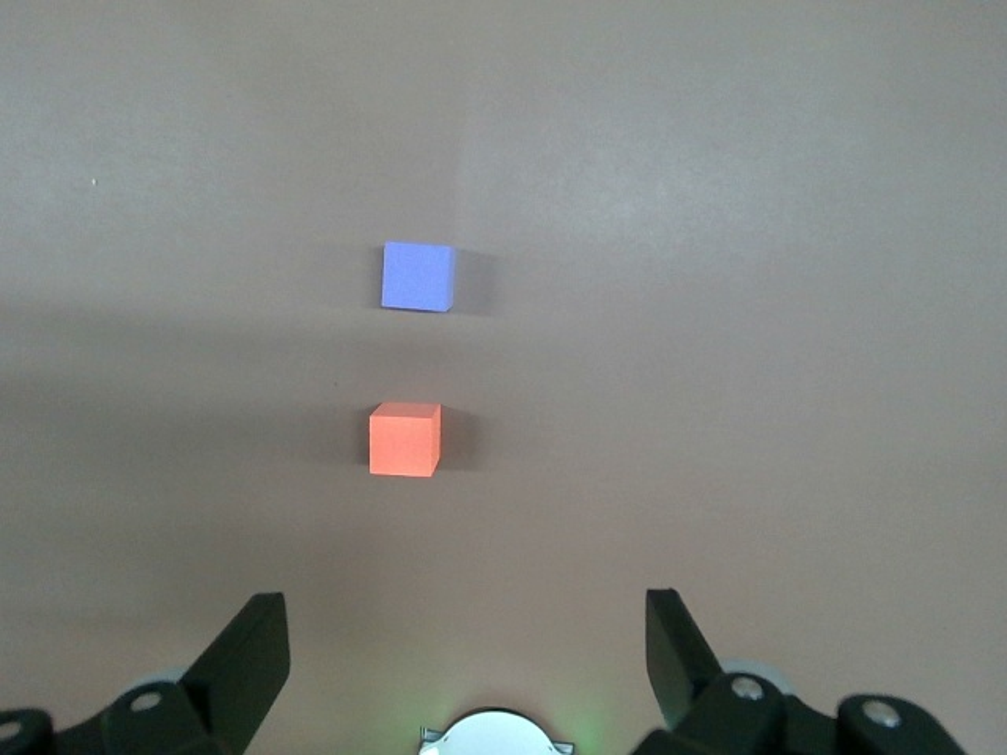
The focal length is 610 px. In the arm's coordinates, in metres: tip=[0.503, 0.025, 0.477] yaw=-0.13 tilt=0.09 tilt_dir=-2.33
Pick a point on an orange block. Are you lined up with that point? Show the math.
Orange block: pixel (405, 439)
Going straight down, the gripper lands at: (518, 349)
Error right in the picture ≈ -0.109 m
Error up in the picture ≈ -0.080 m
Picture right, in the arm's axes = (cos(yaw), sin(yaw)) = (cos(-0.13), sin(-0.13)) = (0.992, -0.130)
Picture up, in the arm's axes = (-sin(yaw), cos(yaw)) = (0.130, 0.992)
Move = error right × picture right + error up × picture up = -0.109 × (0.992, -0.130) + (-0.080) × (0.130, 0.992) = (-0.119, -0.065) m
Goal = tip + move = (0.503, 0.025) + (-0.119, -0.065) = (0.384, -0.040) m
Length of the move = √((-0.119)² + (-0.065)²) = 0.136 m
Lined up (within 0.02 m)? 0.136 ≥ 0.02, so no
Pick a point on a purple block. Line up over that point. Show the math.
Purple block: pixel (420, 276)
Going straight down, the gripper lands at: (518, 349)
Error right in the picture ≈ -0.088 m
Error up in the picture ≈ 0.077 m
Picture right, in the arm's axes = (cos(yaw), sin(yaw)) = (cos(-0.13), sin(-0.13)) = (0.992, -0.130)
Picture up, in the arm's axes = (-sin(yaw), cos(yaw)) = (0.130, 0.992)
Move = error right × picture right + error up × picture up = -0.088 × (0.992, -0.130) + 0.077 × (0.130, 0.992) = (-0.077, 0.088) m
Goal = tip + move = (0.503, 0.025) + (-0.077, 0.088) = (0.426, 0.113) m
Length of the move = √((-0.077)² + 0.088²) = 0.117 m
Lined up before moving (within 0.02 m)? 0.117 ≥ 0.02, so no
